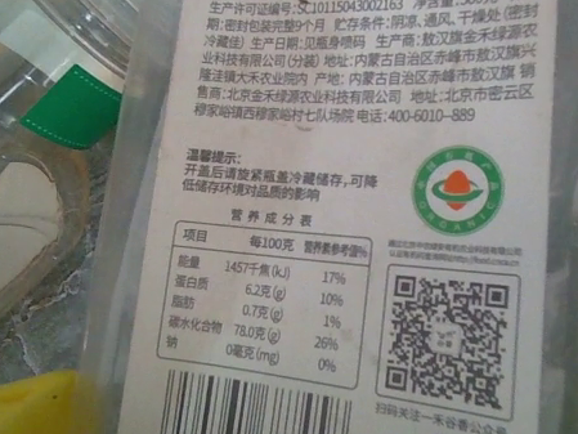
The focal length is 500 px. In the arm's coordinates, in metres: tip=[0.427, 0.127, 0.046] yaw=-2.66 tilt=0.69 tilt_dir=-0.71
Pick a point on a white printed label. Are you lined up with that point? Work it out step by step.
White printed label: pixel (349, 222)
Going straight down, the gripper lands at: (377, 372)
Gap right in the image ≈ 0.008 m (measured parallel to the ground, though from here the point appears left of the landing spot)
Gap up in the image ≈ 0.028 m
Image right, in the arm's axes = (cos(yaw), sin(yaw)) = (cos(-2.66), sin(-2.66)) = (-0.886, -0.463)
Image up, in the arm's axes = (-sin(yaw), cos(yaw)) = (0.463, -0.886)
Move = gap right × image right + gap up × image up = 0.008 × (-0.886, -0.463) + 0.028 × (0.463, -0.886) = (0.006, -0.029) m
New position = tip + move = (0.427, 0.127) + (0.006, -0.029) = (0.433, 0.098) m
Distance to move = √(0.006² + (-0.029)²) = 0.030 m
Lined up (within 0.02 m)? 0.030 ≥ 0.02, so no
